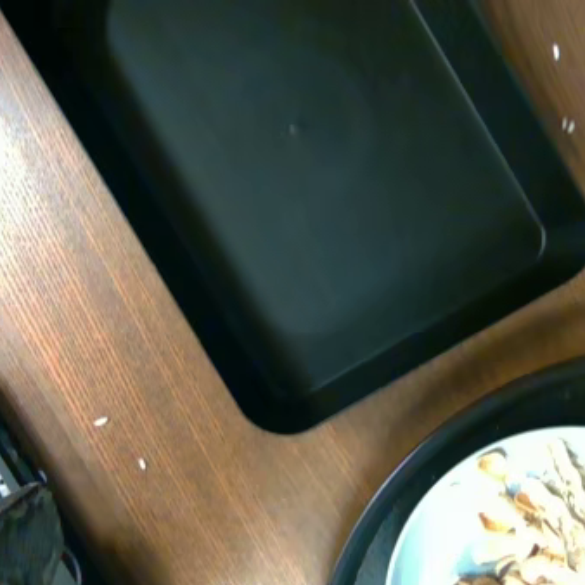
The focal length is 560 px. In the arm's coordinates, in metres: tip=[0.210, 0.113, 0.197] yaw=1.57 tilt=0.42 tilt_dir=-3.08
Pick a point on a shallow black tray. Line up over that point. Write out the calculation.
Shallow black tray: pixel (319, 146)
Where the gripper would land: (344, 360)
Offset right in the picture ≈ -0.014 m
Offset up in the picture ≈ 0.113 m
Picture right, in the arm's axes = (cos(yaw), sin(yaw)) = (cos(1.57), sin(1.57)) = (0.001, 1.000)
Picture up, in the arm's axes = (-sin(yaw), cos(yaw)) = (-1.000, 0.001)
Move = offset right × picture right + offset up × picture up = -0.014 × (0.001, 1.000) + 0.113 × (-1.000, 0.001) = (-0.113, -0.014) m
Target = tip + move = (0.210, 0.113) + (-0.113, -0.014) = (0.097, 0.099) m
Length of the move = √((-0.113)² + (-0.014)²) = 0.114 m
Lined up before the move (within 0.02 m)? 0.114 ≥ 0.02, so no
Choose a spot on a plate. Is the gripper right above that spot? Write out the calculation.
Plate: pixel (442, 533)
Where the gripper would land: (344, 360)
Offset right in the picture ≈ 0.052 m
Offset up in the picture ≈ -0.091 m
Picture right, in the arm's axes = (cos(yaw), sin(yaw)) = (cos(1.57), sin(1.57)) = (0.001, 1.000)
Picture up, in the arm's axes = (-sin(yaw), cos(yaw)) = (-1.000, 0.001)
Move = offset right × picture right + offset up × picture up = 0.052 × (0.001, 1.000) + (-0.091) × (-1.000, 0.001) = (0.091, 0.052) m
Target = tip + move = (0.210, 0.113) + (0.091, 0.052) = (0.301, 0.165) m
Length of the move = √(0.091² + 0.052²) = 0.105 m
Lined up (within 0.02 m)? 0.105 ≥ 0.02, so no
